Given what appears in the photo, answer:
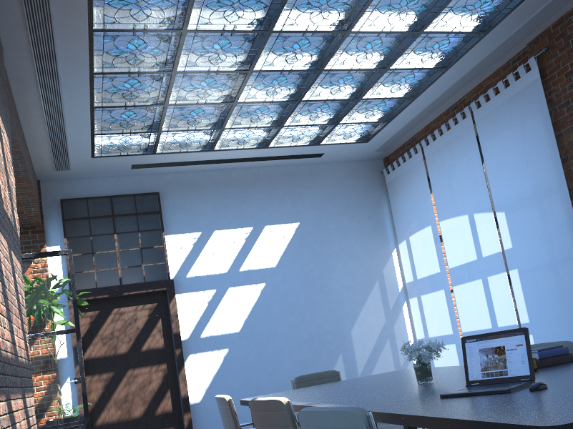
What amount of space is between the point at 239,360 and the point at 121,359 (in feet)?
5.22

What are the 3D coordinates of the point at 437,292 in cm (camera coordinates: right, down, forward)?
(213, 110, 889)

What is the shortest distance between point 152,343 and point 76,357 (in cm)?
283

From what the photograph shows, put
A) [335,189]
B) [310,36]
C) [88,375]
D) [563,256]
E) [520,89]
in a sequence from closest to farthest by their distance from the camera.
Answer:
[310,36] < [563,256] < [520,89] < [88,375] < [335,189]

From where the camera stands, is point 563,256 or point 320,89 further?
point 320,89

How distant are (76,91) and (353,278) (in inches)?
199

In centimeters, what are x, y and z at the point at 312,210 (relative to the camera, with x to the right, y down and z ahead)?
(40, -6, 974)

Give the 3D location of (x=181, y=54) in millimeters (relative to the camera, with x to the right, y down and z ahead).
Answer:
(-974, -1479, 5957)

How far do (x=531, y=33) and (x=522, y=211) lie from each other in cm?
190

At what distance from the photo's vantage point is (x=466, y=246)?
8.13 m

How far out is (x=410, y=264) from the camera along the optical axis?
9584 millimetres

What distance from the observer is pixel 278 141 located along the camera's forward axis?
8.72 meters

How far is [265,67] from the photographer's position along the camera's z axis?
6485 mm

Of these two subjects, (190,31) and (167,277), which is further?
(167,277)

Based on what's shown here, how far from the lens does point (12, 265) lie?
426cm

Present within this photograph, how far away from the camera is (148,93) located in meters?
6.64

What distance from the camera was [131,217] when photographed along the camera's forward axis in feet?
29.2

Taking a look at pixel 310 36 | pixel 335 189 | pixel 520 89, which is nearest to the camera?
pixel 310 36

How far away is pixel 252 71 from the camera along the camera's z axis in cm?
652

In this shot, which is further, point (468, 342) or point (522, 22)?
point (522, 22)

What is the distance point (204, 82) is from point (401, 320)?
16.5 ft

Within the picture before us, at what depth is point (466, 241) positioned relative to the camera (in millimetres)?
8131

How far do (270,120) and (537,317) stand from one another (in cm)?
389
